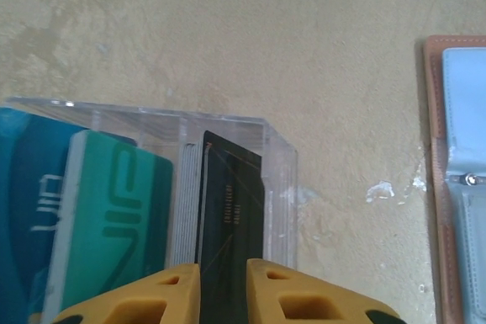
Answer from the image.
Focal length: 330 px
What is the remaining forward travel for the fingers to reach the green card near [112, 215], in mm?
29 mm
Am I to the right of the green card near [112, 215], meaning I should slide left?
Yes
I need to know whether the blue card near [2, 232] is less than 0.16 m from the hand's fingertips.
Yes
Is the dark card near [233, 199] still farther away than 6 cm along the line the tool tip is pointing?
No
